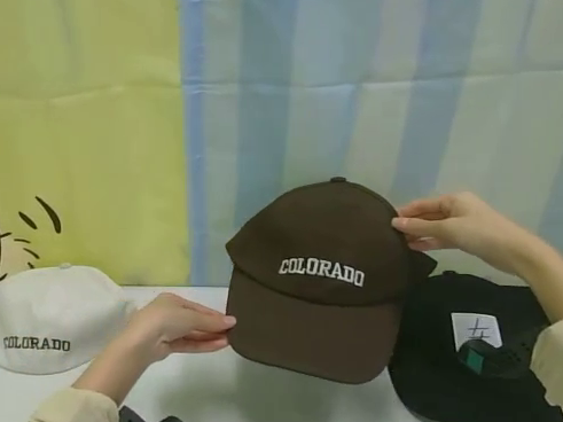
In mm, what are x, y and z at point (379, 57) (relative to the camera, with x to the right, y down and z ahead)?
(98, -176, 586)

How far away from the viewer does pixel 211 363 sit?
2.102 feet

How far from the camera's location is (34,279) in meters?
0.578

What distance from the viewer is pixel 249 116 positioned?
600mm

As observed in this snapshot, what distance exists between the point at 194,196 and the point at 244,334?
21.7 centimetres

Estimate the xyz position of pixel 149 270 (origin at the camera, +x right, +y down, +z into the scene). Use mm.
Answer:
(-179, 91, 719)

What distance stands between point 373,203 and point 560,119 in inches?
10.67

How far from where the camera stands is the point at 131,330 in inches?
16.61

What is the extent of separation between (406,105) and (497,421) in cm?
38.0

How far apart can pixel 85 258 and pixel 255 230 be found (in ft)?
0.868

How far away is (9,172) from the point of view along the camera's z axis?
2.002 ft

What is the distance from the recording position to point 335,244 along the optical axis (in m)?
0.523

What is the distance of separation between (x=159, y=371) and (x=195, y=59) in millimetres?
395

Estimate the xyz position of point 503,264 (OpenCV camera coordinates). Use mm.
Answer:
(177, 48, 489)

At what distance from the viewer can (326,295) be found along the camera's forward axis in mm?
524

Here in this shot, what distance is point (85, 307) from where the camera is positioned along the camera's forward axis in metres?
0.572

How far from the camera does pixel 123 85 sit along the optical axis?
0.567m

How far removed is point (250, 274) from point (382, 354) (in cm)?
14.4
